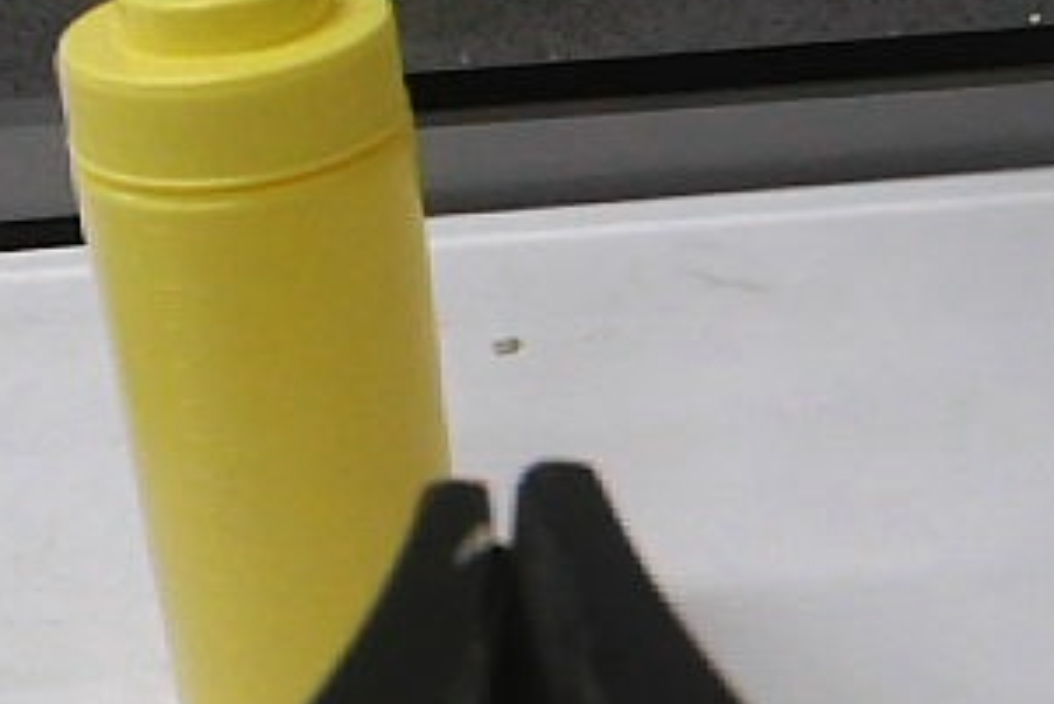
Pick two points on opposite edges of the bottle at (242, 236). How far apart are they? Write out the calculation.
True size ≈ 5.9 cm
Edge pixels: (97, 264), (417, 204)
Size in the image = sqrt((417 - 97)^2 + (264 - 204)^2) = 326 px
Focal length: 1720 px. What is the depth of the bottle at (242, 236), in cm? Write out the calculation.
Distance from the camera = focal length * true size / size in the image = 1720 * 5.9 / 326 = 31.1 cm
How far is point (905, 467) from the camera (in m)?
0.448
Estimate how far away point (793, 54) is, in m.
0.614
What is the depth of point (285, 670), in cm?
33.6
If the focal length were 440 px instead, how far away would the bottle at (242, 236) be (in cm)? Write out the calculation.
Distance from the camera = focal length * true size / size in the image = 440 * 5.9 / 326 = 8.0 cm
